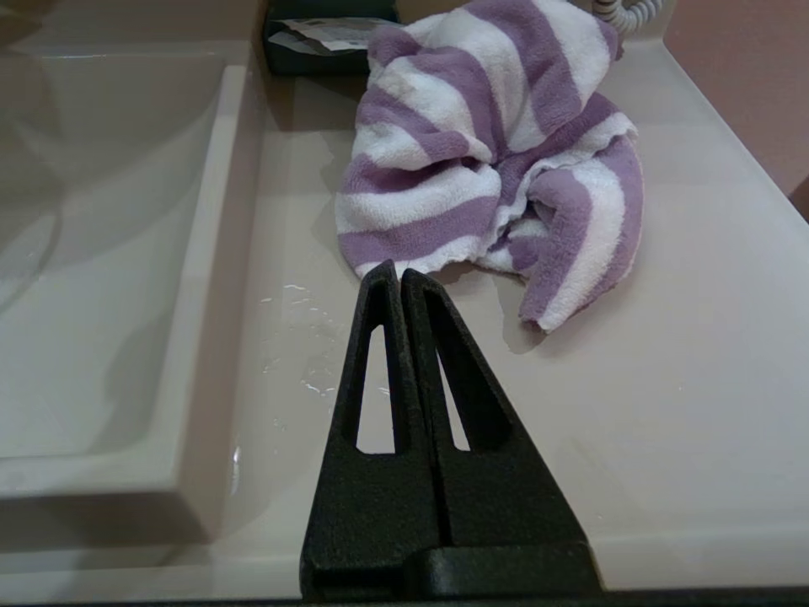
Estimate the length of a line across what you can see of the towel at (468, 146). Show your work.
Real size ≈ 16.6 cm
Edge pixels: (356, 122), (642, 185)
Apparent size = √((642 - 356)² + (185 - 122)²) = 293 px
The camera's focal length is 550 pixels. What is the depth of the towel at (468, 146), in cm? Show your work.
Depth = focal length · real size / apparent size = 550 · 16.6 / 293 = 31.2 cm
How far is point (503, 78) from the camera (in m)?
0.300
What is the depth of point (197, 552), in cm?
23.1
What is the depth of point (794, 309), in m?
0.294
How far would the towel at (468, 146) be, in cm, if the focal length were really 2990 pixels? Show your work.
Depth = focal length · real size / apparent size = 2990 · 16.6 / 293 = 169.4 cm
